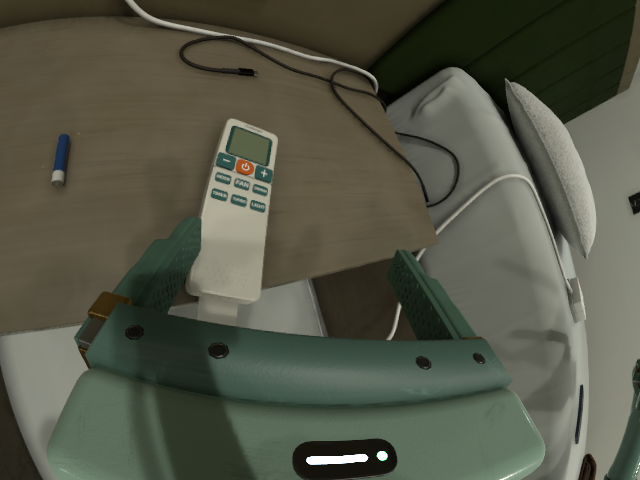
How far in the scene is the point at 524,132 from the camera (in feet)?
1.506

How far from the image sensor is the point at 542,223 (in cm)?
37.4

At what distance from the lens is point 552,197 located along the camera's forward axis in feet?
1.449

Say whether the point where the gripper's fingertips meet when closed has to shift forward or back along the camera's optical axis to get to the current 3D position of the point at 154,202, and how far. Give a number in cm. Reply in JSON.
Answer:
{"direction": "forward", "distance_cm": 2.8}

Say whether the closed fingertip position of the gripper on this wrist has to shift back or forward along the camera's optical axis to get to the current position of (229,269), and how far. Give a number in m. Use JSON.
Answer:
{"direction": "forward", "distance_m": 0.028}

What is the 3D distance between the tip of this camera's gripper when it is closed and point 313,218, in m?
0.113

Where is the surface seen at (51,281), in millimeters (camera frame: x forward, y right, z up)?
(118, -177, -27)

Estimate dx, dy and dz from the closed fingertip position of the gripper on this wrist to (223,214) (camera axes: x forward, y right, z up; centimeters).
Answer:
(3.8, -5.8, 2.4)

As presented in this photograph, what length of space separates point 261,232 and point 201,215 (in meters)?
0.047

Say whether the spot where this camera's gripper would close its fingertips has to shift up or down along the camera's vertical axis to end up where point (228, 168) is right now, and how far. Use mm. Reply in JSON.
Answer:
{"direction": "up", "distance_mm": 62}

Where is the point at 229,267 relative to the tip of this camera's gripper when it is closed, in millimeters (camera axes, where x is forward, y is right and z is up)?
(28, -51, -13)

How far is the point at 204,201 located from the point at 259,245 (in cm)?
5.2

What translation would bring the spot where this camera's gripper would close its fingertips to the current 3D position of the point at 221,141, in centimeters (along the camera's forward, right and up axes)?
(5.6, -7.0, 8.7)

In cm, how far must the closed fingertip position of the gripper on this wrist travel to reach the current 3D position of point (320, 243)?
10.6

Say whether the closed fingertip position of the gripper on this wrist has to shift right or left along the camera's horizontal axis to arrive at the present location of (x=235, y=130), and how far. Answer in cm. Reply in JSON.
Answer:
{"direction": "left", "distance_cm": 6.2}

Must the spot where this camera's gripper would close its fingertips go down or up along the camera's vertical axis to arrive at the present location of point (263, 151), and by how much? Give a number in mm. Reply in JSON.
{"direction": "up", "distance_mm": 83}

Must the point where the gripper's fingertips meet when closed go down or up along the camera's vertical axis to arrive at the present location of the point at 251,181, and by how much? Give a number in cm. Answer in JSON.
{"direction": "up", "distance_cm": 5.2}

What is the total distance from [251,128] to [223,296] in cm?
14.9

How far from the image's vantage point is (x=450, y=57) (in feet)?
1.343

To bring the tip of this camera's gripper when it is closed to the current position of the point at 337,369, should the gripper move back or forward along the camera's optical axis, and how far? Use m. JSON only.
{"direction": "back", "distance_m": 0.095}
